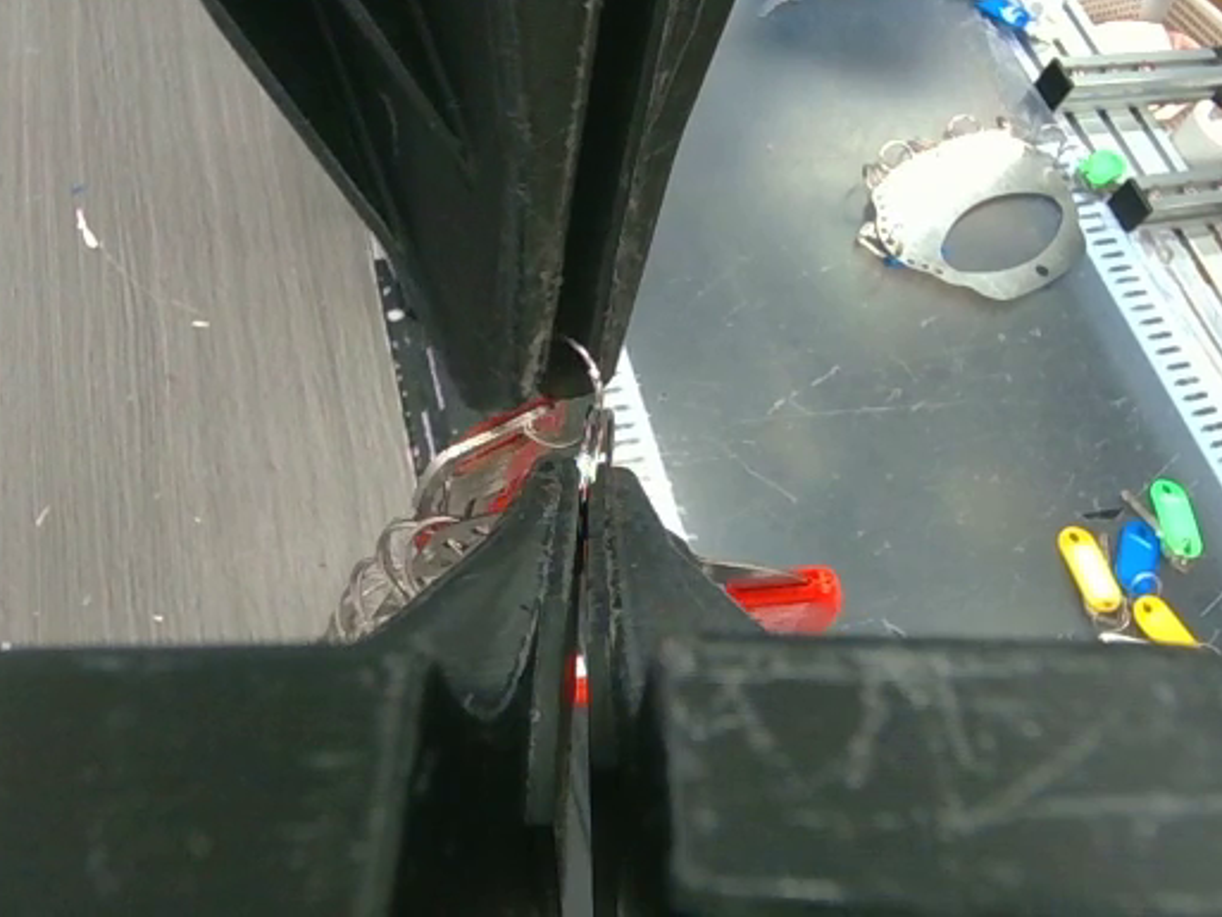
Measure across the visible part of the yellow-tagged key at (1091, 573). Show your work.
Physical size ≈ 4.8 cm
Edge pixels: (1070, 528), (1109, 612)
Apparent size = √((1109 − 1070)² + (612 − 528)²) = 93 px
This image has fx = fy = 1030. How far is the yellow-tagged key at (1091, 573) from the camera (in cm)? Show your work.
Distance from the camera = focal length × physical size ÷ apparent size = 1030 × 4.8 ÷ 93 = 53.2 cm
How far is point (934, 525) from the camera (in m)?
0.563
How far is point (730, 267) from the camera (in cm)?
63.0
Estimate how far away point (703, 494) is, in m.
0.549
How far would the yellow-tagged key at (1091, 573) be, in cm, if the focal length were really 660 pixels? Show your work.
Distance from the camera = focal length × physical size ÷ apparent size = 660 × 4.8 ÷ 93 = 34.1 cm
